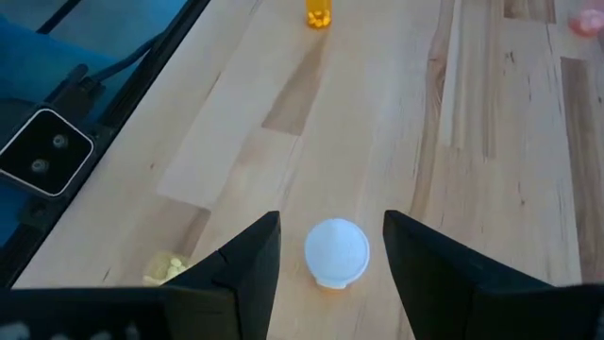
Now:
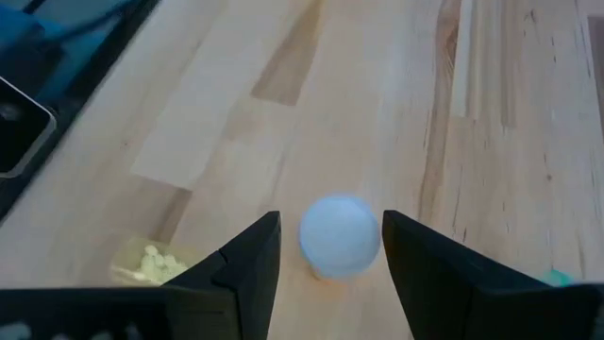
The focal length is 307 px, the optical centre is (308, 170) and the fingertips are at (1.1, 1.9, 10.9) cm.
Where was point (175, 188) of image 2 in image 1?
[195, 207]
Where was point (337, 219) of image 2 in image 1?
[336, 236]
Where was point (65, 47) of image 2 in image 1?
[104, 84]
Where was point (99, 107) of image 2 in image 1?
[129, 134]
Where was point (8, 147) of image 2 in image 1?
[57, 172]
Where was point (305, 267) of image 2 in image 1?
[307, 279]
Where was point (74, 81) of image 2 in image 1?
[108, 112]
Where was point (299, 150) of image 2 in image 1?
[304, 175]
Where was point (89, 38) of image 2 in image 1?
[122, 74]
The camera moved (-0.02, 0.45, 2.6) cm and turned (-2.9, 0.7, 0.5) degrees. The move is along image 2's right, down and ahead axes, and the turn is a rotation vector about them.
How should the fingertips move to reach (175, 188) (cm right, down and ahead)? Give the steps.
Same point in image 1: (195, 207)
Lens distortion: small
With the camera's turn undone = (195, 207) rotated by (2.9, -0.7, -0.5) degrees = (192, 192)
Parallax in x = 192 - 175 = 17 px
Pixels from centre = 192 - 308 = -116 px
Depth = (focal length * move right - pixels from centre * move ahead) / parallax = (307 * (-0.02) - (-116) * 2.6) / 17 = (-6.14 - (-301.6)) / 17 = 295.46 / 17 = 17.4 cm
Right of the camera = (x - centre x) * depth / focal length = (175 - 308) * 17.4 / 307 = -7.5 cm
Down from the camera = (y - centre y) * depth / focal length = (188 - 170) * 17.4 / 307 = 1.0 cm
Offset = (right, down, depth) - fingertips = (-7.5, 1.0, 17.4) - (1.1, 1.9, 10.9) = (-8.6, -0.9, 6.5) cm
Between the fingers? no
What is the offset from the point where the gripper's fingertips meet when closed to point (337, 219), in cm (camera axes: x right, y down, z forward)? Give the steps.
Same point in image 1: (336, 236)
Lens distortion: small
With the camera's turn undone = (336, 236) rotated by (2.9, -0.7, -0.5) degrees = (332, 220)
Parallax in x = 332 - 337 = -5 px, too small to triangulate
Depth by eye ~ 11.6 cm
Right of the camera = (x - centre x) * depth / focal length = (337 - 308) * 11.6 / 307 = 1.1 cm
Down from the camera = (y - centre y) * depth / focal length = (219 - 170) * 11.6 / 307 = 1.9 cm
Offset = (right, down, depth) - fingertips = (1.1, 1.9, 11.6) - (1.1, 1.9, 10.9) = (0.0, 0.0, 0.7) cm
Between the fingers? maybe
